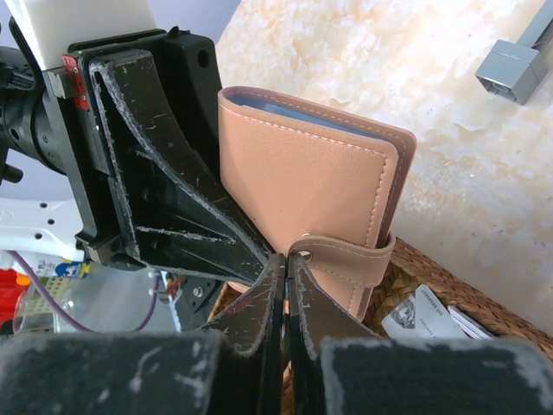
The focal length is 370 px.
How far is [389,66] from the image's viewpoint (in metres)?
0.368

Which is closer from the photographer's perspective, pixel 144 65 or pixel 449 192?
pixel 144 65

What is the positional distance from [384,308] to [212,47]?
249mm

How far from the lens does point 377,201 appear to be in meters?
0.127

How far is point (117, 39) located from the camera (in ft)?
0.522

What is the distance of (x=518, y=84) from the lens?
25.0cm

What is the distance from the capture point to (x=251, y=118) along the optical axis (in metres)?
0.136

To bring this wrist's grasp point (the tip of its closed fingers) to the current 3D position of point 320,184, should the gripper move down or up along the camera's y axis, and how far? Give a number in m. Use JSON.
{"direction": "up", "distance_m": 0.030}

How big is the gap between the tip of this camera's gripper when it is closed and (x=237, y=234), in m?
0.029

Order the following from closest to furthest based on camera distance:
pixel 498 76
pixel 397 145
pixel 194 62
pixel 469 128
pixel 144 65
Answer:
pixel 397 145
pixel 144 65
pixel 194 62
pixel 498 76
pixel 469 128

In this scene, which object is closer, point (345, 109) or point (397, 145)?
point (397, 145)

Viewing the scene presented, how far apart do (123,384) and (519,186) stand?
30.1cm

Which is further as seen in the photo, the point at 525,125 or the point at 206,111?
the point at 525,125

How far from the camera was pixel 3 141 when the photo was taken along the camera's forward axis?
213 millimetres

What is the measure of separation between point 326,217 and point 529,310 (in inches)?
7.71

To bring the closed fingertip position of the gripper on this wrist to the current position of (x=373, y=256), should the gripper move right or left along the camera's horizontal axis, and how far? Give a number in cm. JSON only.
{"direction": "right", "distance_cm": 3.2}

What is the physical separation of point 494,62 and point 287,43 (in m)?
0.298

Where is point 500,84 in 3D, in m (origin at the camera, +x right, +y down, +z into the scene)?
(0.159, -0.088, 0.255)

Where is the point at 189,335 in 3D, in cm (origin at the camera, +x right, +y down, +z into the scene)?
(-0.8, 1.2, 3.5)

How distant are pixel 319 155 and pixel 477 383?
0.340 feet

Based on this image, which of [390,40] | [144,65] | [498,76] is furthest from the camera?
[390,40]

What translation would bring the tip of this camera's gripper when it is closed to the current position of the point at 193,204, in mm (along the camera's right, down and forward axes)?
(-42, -23, 20)

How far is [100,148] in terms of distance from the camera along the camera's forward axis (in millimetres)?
158

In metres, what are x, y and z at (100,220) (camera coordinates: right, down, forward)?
(-0.082, 0.006, 0.179)

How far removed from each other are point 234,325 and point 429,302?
25.3 centimetres

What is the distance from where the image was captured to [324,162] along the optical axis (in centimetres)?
12.9

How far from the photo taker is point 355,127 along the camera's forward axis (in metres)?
0.128
